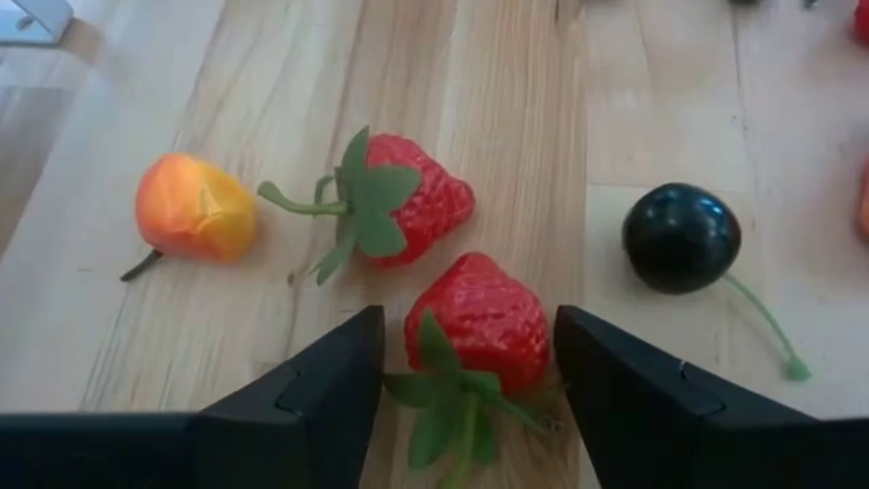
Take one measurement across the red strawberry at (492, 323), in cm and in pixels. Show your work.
Actual span ≈ 2.9 cm
Edge pixels: (416, 302), (548, 339)
Span in pixels = √((548 - 416)² + (339 - 302)²) = 137 px
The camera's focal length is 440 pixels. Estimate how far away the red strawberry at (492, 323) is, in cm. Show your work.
Distance from the camera = focal length · actual span / span in pixels = 440 · 2.9 / 137 = 9.3 cm
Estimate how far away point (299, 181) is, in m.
0.13
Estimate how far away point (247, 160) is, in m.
0.14
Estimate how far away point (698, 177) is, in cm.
12.0
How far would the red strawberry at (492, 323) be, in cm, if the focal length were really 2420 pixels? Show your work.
Distance from the camera = focal length · actual span / span in pixels = 2420 · 2.9 / 137 = 51.2 cm
